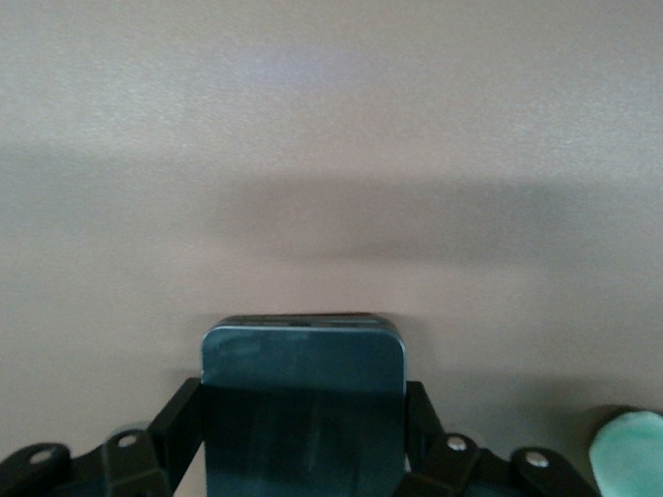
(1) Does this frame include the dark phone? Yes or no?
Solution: yes
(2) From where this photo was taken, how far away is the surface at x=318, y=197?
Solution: 14.5 cm
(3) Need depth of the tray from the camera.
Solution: tray not visible
